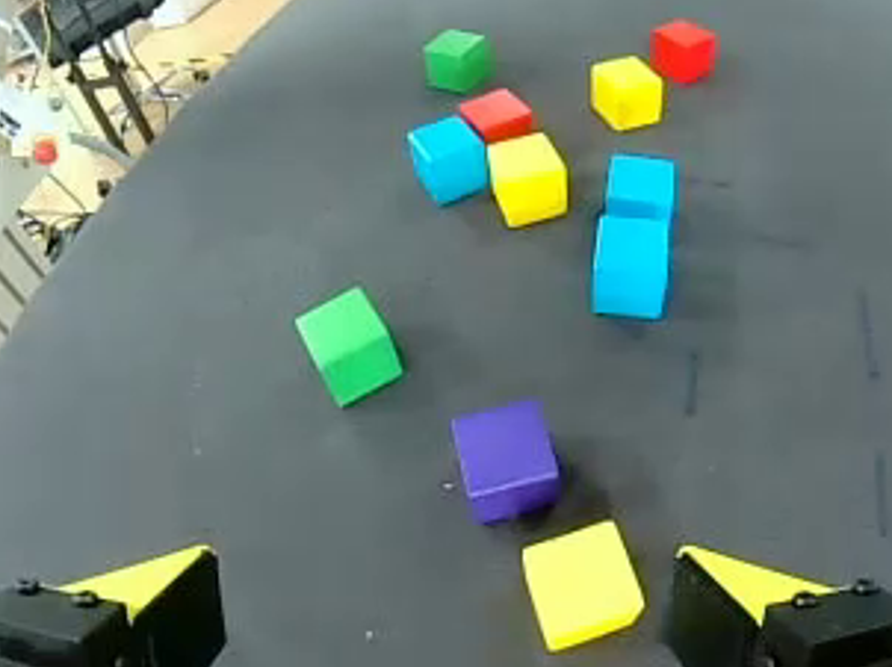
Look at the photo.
the purple cube at pixel column 509, row 455 how wide
Tell me briefly.
3.0 cm wide.
The lone yellow cube at pixel column 583, row 585 and the purple cube at pixel column 509, row 455: which one is nearer to the camera? Tell me briefly.
The lone yellow cube sits closer.
how far apart the lone yellow cube at pixel column 583, row 585 and the purple cube at pixel column 509, row 455
Tell me briefly.
It comes to 4.9 cm.
